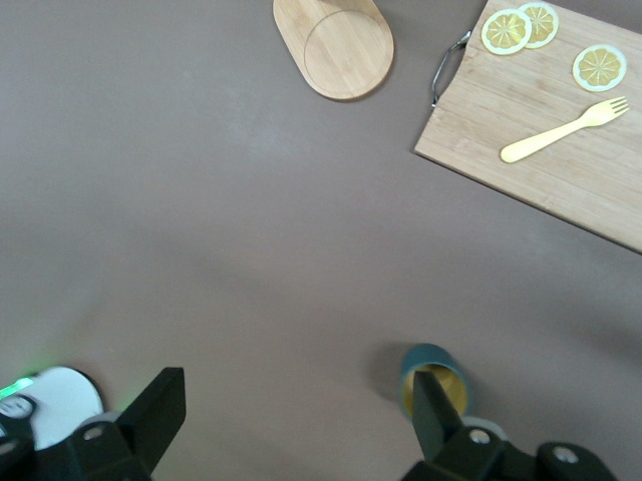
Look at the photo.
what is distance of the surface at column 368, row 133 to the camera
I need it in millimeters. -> Relative to the camera, the surface at column 368, row 133 sits at a depth of 558 mm.
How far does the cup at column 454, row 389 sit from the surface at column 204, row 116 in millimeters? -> Measured in 3D, the distance from the surface at column 204, row 116 to the cup at column 454, row 389 is 531 mm.
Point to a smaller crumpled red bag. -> The camera can't see the smaller crumpled red bag from here.
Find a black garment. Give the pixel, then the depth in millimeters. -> I don't see any black garment in this image.
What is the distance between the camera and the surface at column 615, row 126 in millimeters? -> From the look of it, the surface at column 615, row 126 is 483 mm from the camera.
